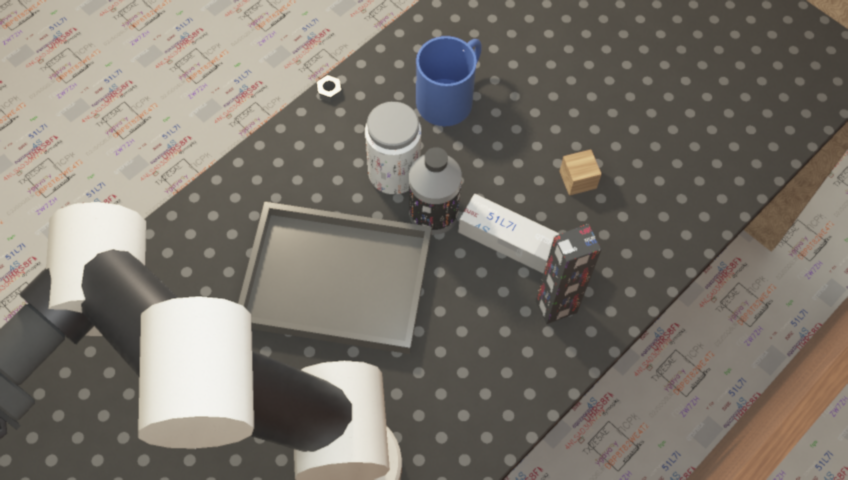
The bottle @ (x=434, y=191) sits 1.35 m from the camera.
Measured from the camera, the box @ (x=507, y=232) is 1.40 m away.
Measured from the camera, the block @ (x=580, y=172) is 1.45 m away.
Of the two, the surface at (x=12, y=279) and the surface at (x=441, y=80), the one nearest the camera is the surface at (x=441, y=80).
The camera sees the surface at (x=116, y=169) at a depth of 2.24 m.
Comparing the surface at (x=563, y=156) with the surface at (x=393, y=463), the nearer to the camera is the surface at (x=393, y=463).
